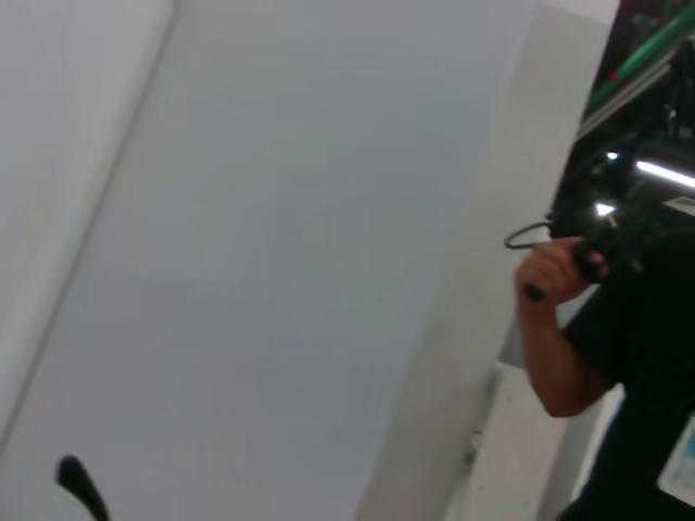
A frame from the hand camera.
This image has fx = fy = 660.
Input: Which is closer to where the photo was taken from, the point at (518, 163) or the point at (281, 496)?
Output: Looks like the point at (281, 496).
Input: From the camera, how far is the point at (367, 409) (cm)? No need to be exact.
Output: It's 72 centimeters away.
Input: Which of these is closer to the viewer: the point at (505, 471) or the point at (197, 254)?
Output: The point at (197, 254).
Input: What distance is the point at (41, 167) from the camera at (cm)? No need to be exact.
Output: About 61 centimeters from the camera.
